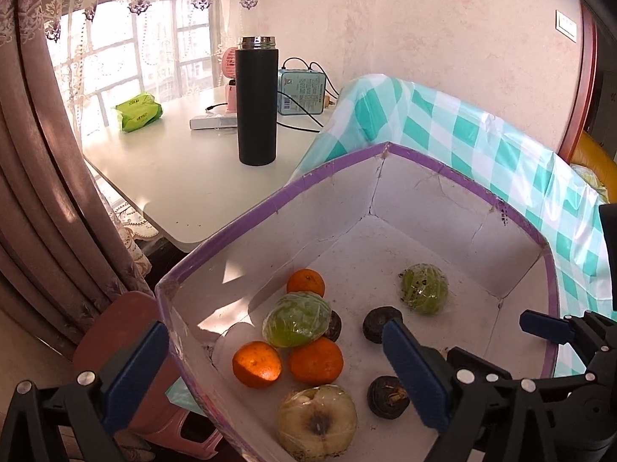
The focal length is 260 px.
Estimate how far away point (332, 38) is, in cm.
59.8
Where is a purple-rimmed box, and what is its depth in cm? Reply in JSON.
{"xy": [384, 208], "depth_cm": 34.3}
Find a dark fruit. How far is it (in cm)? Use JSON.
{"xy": [387, 396], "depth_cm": 18.0}
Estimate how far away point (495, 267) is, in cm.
24.8
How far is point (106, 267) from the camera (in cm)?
55.7
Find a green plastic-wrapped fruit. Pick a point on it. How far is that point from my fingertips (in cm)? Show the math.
Where the fingertips would meet: at (276, 318), depth ≈ 13.1 cm
Green plastic-wrapped fruit: at (299, 318), depth ≈ 20.3 cm
Forward = object depth - fingertip depth = 20.3 - 13.1 = 7.2 cm
Right of the fingertips ≈ 1.9 cm
Down from the fingertips ≈ 2.0 cm
Straight-line distance = sqrt(forward^2 + right^2 + down^2) = sqrt(7.2^2 + 1.9^2 + 2.0^2) = 7.7 cm
